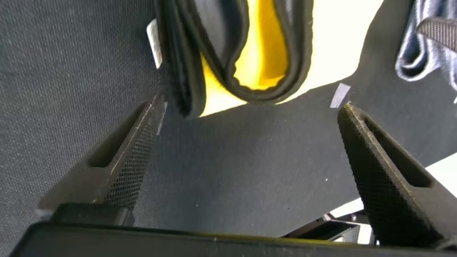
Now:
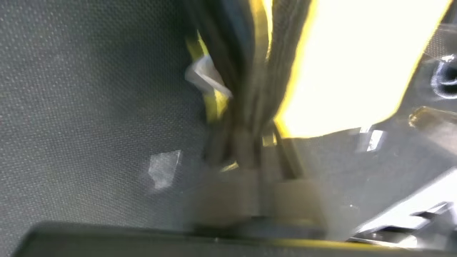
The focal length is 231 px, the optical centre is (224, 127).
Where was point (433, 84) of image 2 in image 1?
[397, 68]
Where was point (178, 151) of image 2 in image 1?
[165, 104]
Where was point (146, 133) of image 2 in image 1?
[138, 85]
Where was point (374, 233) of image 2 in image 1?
[354, 216]
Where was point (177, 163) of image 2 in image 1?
[163, 115]
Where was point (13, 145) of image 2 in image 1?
[32, 82]
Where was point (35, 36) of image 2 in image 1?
out of view
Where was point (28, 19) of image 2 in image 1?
out of view
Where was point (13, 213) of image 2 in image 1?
[29, 141]
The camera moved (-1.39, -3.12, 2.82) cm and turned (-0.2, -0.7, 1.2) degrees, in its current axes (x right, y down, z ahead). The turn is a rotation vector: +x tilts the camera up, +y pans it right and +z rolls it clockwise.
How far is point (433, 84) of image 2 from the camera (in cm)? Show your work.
Match in image 1: (397, 68)
Lens distortion: small
Without the rotation = (397, 68) rotated by (0.2, 0.7, -1.2) degrees = (400, 63)
Parallax in x = 400 - 433 = -33 px
Pixels from centre = 400 - 224 = 176 px
Depth = (focal length * move right - pixels from centre * move ahead) / parallax = (231 * (-1.39) - 176 * 2.82) / (-33) = (-321.09 - 496.32) / (-33) = -817.41 / (-33) = 24.8 cm
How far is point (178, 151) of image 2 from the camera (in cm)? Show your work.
Match in image 1: (165, 104)
Lens distortion: small
Without the rotation = (165, 104) rotated by (0.2, 0.7, -1.2) degrees = (168, 104)
Parallax in y = 104 - 151 = -47 px
Pixels from centre = 104 - 127 = -23 px
Depth = (focal length * move down - pixels from centre * move ahead) / parallax = (231 * (-3.12) - (-23) * 2.82) / (-47) = (-720.72 - (-64.86)) / (-47) = -655.86 / (-47) = 14.0 cm
